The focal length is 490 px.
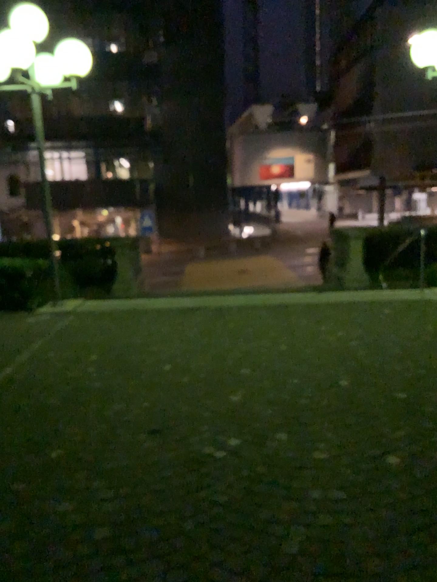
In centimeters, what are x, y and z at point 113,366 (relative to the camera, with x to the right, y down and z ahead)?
(-99, 78, 472)

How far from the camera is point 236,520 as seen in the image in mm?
2381

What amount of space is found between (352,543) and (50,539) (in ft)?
4.58

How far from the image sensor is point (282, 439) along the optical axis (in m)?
3.18

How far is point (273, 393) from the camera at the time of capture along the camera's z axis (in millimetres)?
3945

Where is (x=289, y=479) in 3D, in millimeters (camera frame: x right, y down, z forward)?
(393, 1072, 2713)

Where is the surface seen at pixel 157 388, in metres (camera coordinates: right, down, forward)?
(-0.50, 0.87, 4.12)

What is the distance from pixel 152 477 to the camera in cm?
278

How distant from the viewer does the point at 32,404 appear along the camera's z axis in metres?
3.87

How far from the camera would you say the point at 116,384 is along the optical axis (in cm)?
425

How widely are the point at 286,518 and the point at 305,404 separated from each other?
1366 mm

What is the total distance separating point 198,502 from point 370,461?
1.05 m

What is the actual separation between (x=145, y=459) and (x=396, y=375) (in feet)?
7.61

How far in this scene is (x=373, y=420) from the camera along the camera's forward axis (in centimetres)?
339

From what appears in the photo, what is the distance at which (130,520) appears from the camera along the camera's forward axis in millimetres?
2420

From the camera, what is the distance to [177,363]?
4.75m
